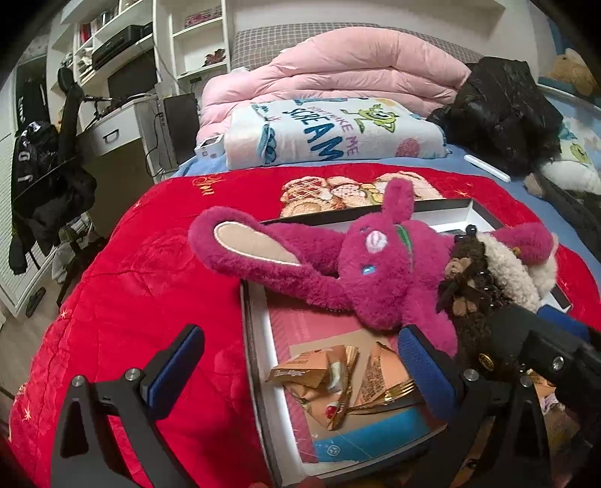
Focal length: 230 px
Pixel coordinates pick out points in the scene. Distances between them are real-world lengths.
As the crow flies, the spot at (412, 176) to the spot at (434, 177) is 2.1 in.
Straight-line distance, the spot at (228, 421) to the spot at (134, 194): 50.8 in.
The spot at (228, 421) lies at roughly 4.6 in from the camera.
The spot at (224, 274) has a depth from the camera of 5.9 in.
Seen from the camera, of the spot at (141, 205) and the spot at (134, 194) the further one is the spot at (134, 194).
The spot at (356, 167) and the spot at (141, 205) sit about 17.0 in from each other.
